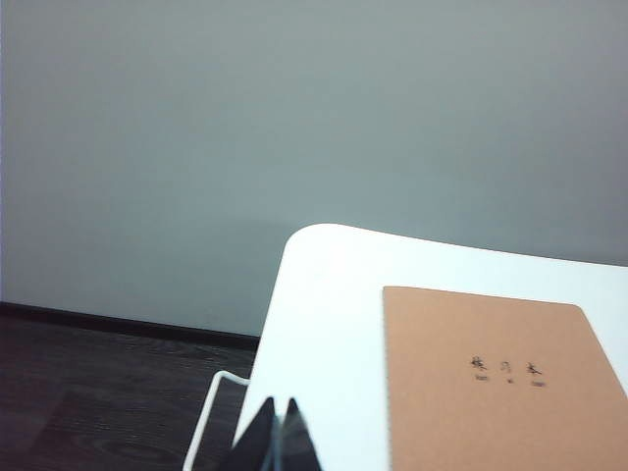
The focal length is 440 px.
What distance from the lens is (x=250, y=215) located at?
939 millimetres

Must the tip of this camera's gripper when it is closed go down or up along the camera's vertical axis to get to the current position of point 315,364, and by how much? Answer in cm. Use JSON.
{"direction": "down", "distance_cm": 6.2}

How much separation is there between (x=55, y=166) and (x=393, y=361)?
34.06 inches

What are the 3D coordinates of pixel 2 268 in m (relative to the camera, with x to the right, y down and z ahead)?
(-0.824, 0.082, 1.150)

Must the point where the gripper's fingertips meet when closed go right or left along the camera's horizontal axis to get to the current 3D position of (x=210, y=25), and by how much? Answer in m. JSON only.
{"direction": "left", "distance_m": 0.168}

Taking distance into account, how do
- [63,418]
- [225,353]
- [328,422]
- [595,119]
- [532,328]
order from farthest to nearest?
1. [225,353]
2. [63,418]
3. [595,119]
4. [532,328]
5. [328,422]

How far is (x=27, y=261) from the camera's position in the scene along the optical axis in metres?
1.12

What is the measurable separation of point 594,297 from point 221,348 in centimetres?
98.4

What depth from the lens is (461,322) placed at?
389 mm

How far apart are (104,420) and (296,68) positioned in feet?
2.93

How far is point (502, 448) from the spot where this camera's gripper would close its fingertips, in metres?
0.26

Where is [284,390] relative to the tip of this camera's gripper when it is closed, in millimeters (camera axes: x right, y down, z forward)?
(-19, 76, 235)

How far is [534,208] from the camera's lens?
2.757ft

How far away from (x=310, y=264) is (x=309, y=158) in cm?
42.7

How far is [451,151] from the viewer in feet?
2.59

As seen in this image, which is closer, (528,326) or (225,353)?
(528,326)

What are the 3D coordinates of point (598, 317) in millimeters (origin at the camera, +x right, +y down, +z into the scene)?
(249, 73, 404)

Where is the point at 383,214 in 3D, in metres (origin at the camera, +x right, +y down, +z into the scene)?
(0.122, -0.045, 0.893)

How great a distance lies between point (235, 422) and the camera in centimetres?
106.4

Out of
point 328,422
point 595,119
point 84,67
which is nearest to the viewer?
point 328,422

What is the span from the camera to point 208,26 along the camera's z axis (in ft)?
2.33

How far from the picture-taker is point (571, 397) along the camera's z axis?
0.33 meters

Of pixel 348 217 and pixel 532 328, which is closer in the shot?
pixel 532 328

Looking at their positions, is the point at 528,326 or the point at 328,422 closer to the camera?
the point at 328,422

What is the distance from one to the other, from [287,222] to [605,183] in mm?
597

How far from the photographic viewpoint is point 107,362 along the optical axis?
1160mm

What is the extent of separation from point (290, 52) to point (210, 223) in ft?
1.35
